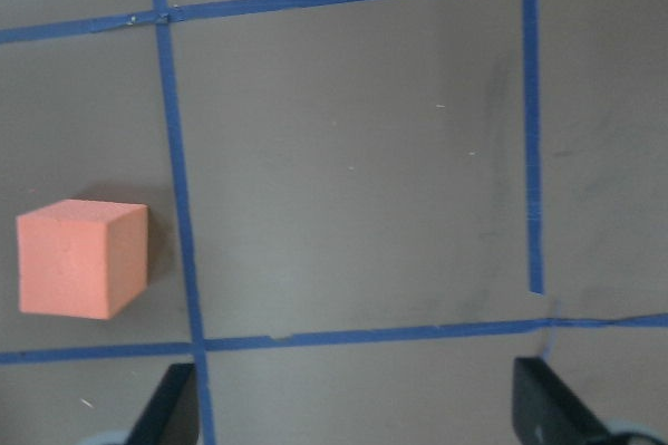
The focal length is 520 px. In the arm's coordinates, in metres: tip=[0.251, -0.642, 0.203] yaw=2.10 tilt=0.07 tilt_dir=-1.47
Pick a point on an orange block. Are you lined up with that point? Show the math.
Orange block: pixel (81, 248)
Going straight down, the gripper lands at: (351, 246)
Offset right in the image ≈ -0.161 m
Offset up in the image ≈ 0.013 m
Image right, in the arm's axes = (cos(yaw), sin(yaw)) = (cos(2.10), sin(2.10)) = (-0.505, 0.863)
Image up, in the arm's axes = (-sin(yaw), cos(yaw)) = (-0.863, -0.505)
Move = offset right × image right + offset up × image up = -0.161 × (-0.505, 0.863) + 0.013 × (-0.863, -0.505) = (0.070, -0.146) m
Goal = tip + move = (0.251, -0.642) + (0.070, -0.146) = (0.321, -0.788) m
Distance to move = √(0.070² + (-0.146)²) = 0.162 m
Lined up (within 0.02 m)? 0.162 ≥ 0.02, so no
